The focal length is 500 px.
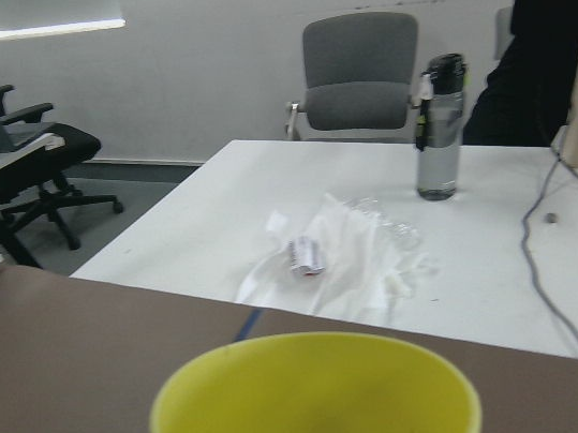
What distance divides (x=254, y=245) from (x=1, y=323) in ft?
1.244

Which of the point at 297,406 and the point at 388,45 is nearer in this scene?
the point at 297,406

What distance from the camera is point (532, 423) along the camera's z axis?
1.225 feet

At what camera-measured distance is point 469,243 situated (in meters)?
0.756

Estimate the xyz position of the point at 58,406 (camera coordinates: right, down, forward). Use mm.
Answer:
(-205, 169, 434)

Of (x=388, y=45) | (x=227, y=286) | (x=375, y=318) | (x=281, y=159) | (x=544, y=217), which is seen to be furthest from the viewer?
(x=388, y=45)

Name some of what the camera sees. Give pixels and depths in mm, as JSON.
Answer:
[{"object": "bottle", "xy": [438, 125], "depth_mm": 818}]

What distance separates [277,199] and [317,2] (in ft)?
4.990

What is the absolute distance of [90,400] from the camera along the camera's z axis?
438mm

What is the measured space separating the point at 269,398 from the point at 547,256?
68.4 centimetres

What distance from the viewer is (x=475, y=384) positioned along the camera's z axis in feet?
1.344

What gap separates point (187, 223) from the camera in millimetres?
900

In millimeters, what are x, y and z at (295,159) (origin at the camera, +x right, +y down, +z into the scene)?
(14, -126, 1101)

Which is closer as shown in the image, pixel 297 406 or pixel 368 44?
pixel 297 406

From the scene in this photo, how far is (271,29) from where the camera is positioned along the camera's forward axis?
2288 mm

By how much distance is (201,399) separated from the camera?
0.397 feet

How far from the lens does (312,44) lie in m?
1.927

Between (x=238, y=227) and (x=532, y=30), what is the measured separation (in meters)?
0.754
